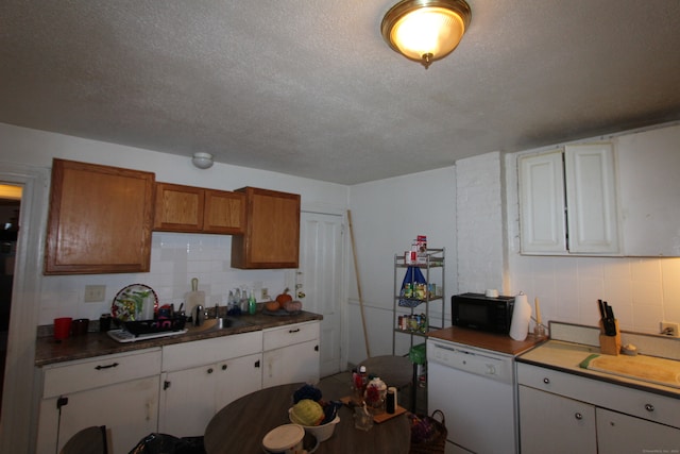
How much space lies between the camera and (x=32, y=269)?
2330mm

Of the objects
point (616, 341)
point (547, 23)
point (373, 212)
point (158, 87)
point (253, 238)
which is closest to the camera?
point (547, 23)

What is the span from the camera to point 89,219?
229cm

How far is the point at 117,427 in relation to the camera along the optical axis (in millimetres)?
2053

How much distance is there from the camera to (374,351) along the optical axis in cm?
385

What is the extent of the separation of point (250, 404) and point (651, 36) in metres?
2.49

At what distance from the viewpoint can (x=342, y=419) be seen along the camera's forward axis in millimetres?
1583

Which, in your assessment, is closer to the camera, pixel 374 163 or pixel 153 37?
pixel 153 37

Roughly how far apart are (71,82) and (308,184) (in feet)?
8.14

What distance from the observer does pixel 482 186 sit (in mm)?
2865

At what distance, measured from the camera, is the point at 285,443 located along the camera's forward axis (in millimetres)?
1234

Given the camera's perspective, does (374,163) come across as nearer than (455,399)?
No

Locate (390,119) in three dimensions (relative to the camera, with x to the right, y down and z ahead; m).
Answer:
(0.34, -0.72, 2.16)

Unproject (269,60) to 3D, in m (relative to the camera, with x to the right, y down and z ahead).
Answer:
(-0.33, -0.77, 1.50)

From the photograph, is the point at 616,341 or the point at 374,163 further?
the point at 374,163

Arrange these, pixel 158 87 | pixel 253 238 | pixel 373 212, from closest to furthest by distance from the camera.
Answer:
pixel 158 87 < pixel 253 238 < pixel 373 212

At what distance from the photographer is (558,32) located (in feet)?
4.20

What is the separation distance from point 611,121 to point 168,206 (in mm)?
3308

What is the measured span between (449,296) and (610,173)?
163cm

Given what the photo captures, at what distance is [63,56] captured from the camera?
1.48 metres

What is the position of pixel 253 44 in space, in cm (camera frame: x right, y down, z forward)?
(-37, -78, 138)

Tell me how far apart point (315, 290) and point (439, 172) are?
77.7 inches

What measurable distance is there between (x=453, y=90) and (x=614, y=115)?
1.17 m
